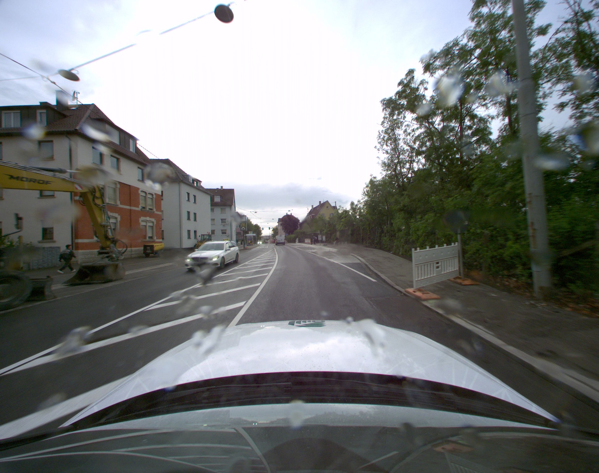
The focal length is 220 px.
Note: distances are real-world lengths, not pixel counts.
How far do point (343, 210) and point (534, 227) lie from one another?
3438cm

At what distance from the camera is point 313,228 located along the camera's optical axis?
63.2 m

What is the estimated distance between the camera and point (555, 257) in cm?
454

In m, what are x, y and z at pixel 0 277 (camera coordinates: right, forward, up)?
(-7.41, 5.47, -1.03)

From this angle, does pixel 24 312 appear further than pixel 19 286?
No

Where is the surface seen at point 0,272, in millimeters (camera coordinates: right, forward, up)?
(-7401, 5465, -910)

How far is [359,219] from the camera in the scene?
29.6m

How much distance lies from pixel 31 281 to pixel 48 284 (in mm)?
459

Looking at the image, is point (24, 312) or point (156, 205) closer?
point (24, 312)

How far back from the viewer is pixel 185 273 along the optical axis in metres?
10.6

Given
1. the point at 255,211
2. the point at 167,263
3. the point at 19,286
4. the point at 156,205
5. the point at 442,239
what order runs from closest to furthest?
the point at 19,286 → the point at 442,239 → the point at 167,263 → the point at 156,205 → the point at 255,211

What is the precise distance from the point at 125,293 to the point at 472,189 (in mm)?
11381

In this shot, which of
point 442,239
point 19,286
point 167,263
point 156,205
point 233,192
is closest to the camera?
point 19,286

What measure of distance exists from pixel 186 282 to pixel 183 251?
91.5ft

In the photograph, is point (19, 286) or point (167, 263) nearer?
point (19, 286)

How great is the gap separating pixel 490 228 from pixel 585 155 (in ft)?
11.3

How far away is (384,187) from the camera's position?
20.8 m

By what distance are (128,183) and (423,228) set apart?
84.6 feet

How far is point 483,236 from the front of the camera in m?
6.47

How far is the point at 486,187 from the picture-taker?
6901 mm

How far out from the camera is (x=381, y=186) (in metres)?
21.9

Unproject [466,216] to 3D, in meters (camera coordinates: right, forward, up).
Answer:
(4.56, 6.28, 0.53)

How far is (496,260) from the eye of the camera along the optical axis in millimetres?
6053
